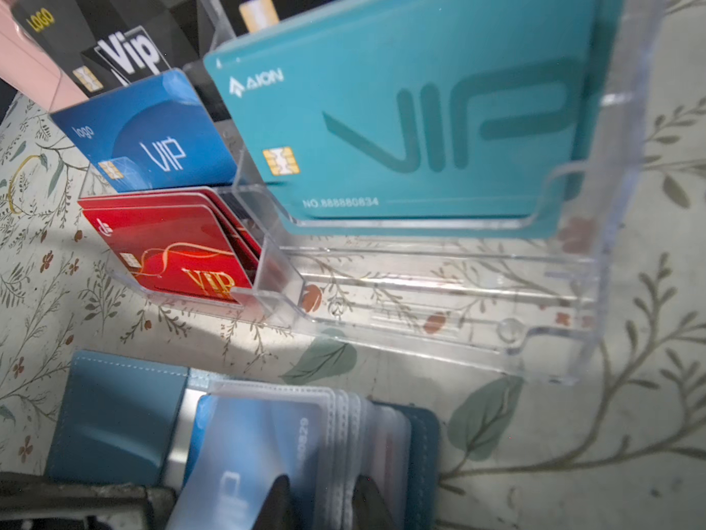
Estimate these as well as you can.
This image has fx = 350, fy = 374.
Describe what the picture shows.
A clear plastic holder with teal, blue, red and black VIP cards stands on a leaf-patterned cloth, with an open blue card wallet in front of it and a dark gripper at the bottom edge.

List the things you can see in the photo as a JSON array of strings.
["teal card", "blue card", "red cards", "black card", "clear plastic card holder", "blue card wallet with clear sleeves", "floral tablecloth", "gripper"]

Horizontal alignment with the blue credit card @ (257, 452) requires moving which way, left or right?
left

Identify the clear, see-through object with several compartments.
It is a transparent plastic display holder for cards.

